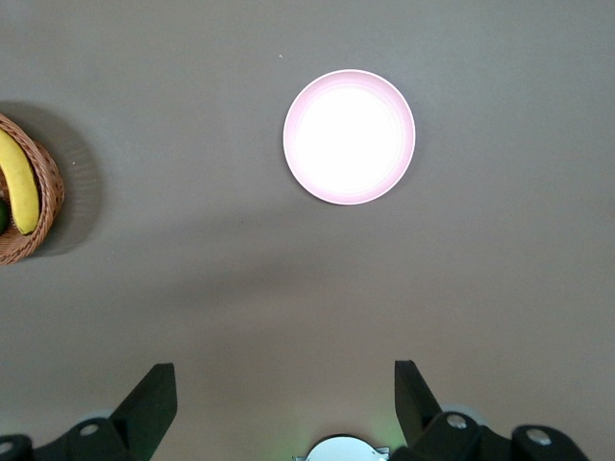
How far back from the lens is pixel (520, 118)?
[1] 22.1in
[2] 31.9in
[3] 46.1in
[1] 22.1in
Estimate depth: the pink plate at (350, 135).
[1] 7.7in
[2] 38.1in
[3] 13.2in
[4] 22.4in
[4] 22.4in
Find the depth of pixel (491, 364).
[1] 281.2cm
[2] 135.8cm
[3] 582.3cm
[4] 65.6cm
[4] 65.6cm
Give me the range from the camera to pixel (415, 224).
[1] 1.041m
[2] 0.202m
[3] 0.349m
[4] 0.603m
[4] 0.603m
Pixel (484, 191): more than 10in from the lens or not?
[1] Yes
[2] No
[1] Yes
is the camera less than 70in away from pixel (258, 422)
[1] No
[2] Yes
[2] Yes
